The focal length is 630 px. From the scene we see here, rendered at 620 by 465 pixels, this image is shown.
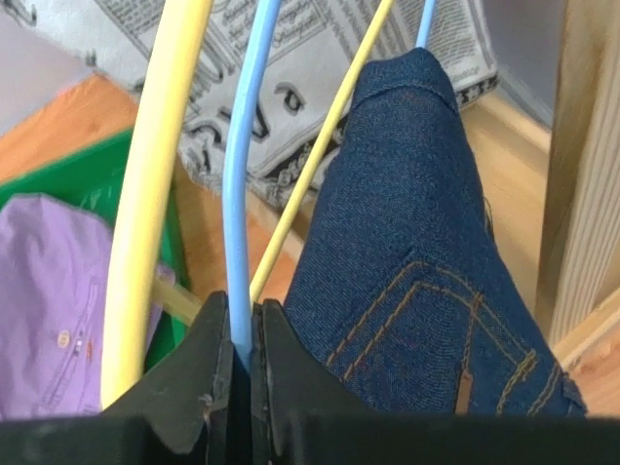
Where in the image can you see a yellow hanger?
(168, 100)

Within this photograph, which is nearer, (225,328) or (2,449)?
(2,449)

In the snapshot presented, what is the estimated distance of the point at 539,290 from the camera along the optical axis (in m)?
0.38

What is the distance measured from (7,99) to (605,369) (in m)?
0.76

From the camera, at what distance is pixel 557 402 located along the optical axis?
0.20m

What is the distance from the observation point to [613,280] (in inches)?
21.28

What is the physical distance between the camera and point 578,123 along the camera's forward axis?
0.21 m

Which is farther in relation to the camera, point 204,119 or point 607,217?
point 204,119

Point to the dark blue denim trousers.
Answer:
(408, 261)

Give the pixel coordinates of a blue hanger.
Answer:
(244,115)

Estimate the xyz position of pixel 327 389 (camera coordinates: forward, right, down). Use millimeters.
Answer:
(87, 2, 22)

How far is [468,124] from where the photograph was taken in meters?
0.64

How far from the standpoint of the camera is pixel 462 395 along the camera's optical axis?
0.18 meters

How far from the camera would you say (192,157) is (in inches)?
18.83

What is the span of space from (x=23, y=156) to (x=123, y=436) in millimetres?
870

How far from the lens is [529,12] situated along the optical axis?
51.5 cm

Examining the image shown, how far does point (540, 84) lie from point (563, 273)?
0.946 feet

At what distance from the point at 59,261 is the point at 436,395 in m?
0.58

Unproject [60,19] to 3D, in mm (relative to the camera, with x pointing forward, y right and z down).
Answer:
(307, -127, -108)

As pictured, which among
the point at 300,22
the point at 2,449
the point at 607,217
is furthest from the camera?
the point at 300,22
